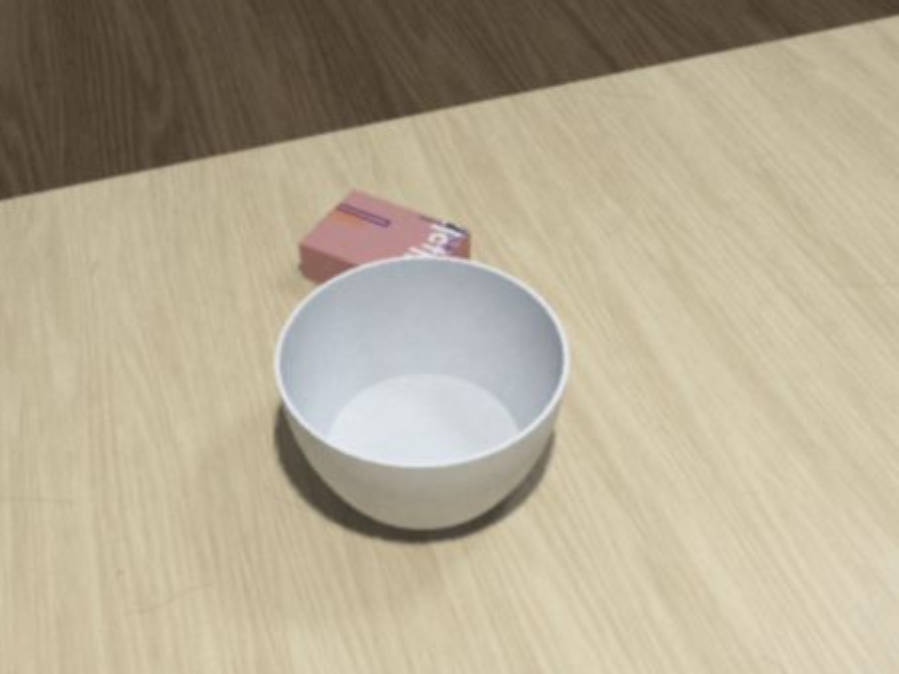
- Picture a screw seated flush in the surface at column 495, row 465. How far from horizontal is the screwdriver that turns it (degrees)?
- roughly 4 degrees
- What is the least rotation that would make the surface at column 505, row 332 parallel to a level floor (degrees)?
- roughly 77 degrees
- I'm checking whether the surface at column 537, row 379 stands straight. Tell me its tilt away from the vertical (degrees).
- roughly 15 degrees
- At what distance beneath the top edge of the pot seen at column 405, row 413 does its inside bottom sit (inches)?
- roughly 2.0 inches
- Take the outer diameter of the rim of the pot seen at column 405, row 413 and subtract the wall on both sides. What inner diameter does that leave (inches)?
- roughly 3.8 inches
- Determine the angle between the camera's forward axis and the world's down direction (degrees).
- roughly 45 degrees
